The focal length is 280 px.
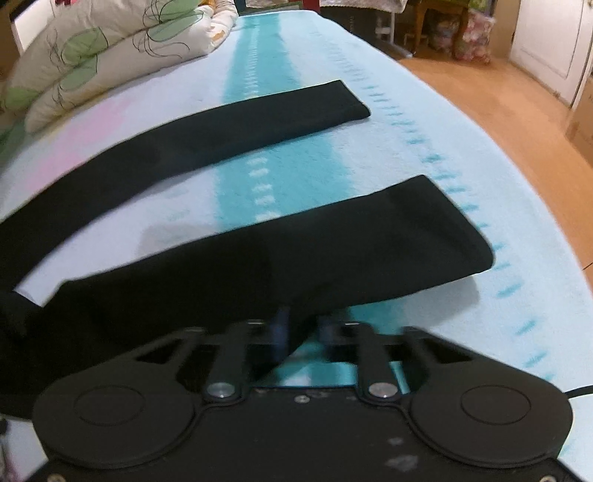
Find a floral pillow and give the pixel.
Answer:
[93, 52]

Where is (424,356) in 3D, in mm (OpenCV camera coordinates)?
(35, 32, 68)

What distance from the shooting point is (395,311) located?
15.2 cm

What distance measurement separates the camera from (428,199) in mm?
174

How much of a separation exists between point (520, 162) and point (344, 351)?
1.083 m

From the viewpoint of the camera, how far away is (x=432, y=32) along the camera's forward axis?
4.296ft

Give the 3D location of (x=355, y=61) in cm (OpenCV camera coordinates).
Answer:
(9.0, -30.9, 38.2)

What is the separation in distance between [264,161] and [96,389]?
231mm

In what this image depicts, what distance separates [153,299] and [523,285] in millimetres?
262

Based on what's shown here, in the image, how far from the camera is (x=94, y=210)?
22.9cm

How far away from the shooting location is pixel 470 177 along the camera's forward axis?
21.3 centimetres

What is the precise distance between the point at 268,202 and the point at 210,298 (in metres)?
0.093

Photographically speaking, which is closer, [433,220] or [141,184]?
[433,220]

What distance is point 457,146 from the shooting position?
0.239 meters

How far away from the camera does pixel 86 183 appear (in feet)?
0.840

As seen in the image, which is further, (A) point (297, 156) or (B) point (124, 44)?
(B) point (124, 44)

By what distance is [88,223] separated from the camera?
226 mm

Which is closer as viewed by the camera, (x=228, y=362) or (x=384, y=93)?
(x=228, y=362)
